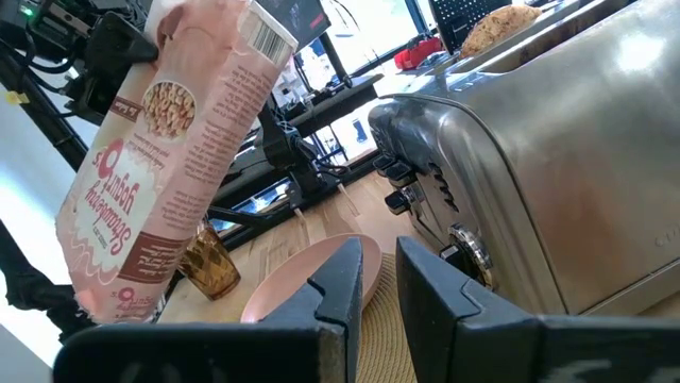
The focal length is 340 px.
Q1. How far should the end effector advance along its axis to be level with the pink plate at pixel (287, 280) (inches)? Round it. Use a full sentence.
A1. The fingertips would draw level with the pink plate at pixel (287, 280) after a forward move of 12 in.

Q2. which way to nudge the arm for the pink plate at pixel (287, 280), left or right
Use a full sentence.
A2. Relative to the end effector, the pink plate at pixel (287, 280) falls on the left.

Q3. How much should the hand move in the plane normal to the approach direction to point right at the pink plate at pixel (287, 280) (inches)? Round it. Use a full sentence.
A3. Aligning the claw with the pink plate at pixel (287, 280) in the end effector's frame takes 4 in to the left and 9 in down.

